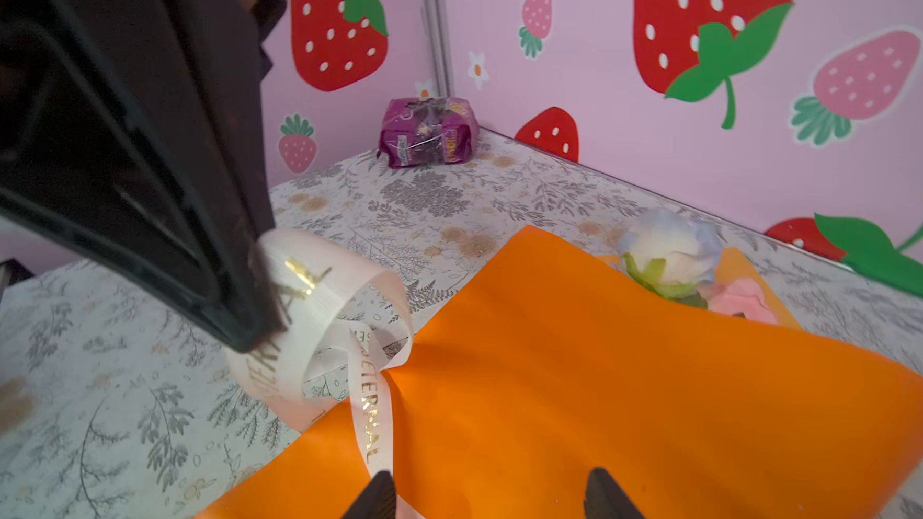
Input: Side offset from my fingertips to the cream ribbon? A rough figure will do. Use a full sentence.
Output: The arm's lateral step to align the jaws with the cream ribbon is 4 cm left.
Input: In the wrist camera image, does the gripper need to move up or down to point straight at the cream ribbon? Use a full sentence.
Output: For the jaws to point directly at the cream ribbon, the camera frame direction is up.
Input: How far off is the cream ribbon from whoever took this picture? A rough figure will do. Use a full sentence.
Output: From the viewpoint of this photo, the cream ribbon is 9 cm away.
